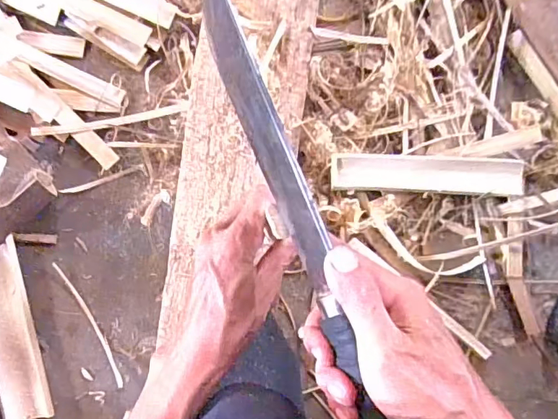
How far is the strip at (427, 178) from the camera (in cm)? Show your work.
Opposite edges: (330, 171), (524, 178)
True span ≈ 20.3 cm
Span in pixels = √((524 - 330)² + (178 - 171)²) = 194 px
Focal length ≈ 490 px
Distance = focal length × true span / span in pixels = 490 × 20.3 / 194 = 51.3 cm
